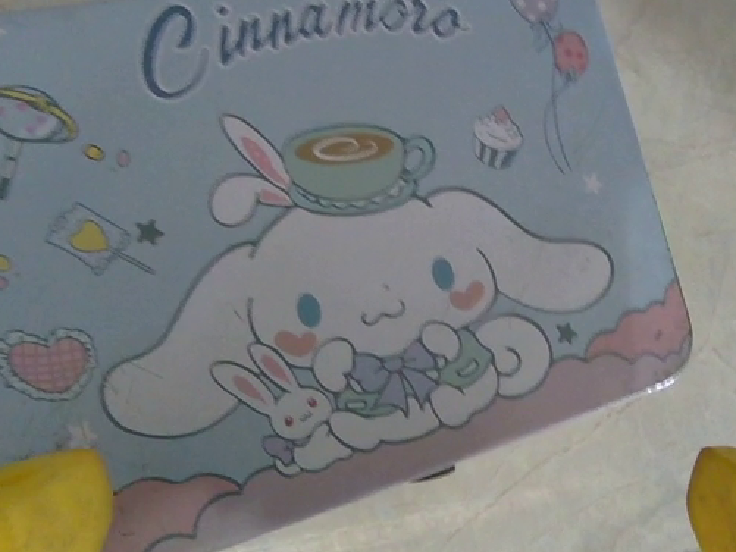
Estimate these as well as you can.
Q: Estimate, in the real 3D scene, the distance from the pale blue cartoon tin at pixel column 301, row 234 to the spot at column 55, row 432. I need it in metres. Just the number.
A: 0.068
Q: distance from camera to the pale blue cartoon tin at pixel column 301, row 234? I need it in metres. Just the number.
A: 0.138
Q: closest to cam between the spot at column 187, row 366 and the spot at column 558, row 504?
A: spot at column 187, row 366
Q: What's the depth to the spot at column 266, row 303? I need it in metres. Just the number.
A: 0.136
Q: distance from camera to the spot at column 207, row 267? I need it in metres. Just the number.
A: 0.134
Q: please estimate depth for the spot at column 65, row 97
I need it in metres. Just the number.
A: 0.131
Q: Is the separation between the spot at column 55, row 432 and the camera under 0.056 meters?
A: No.
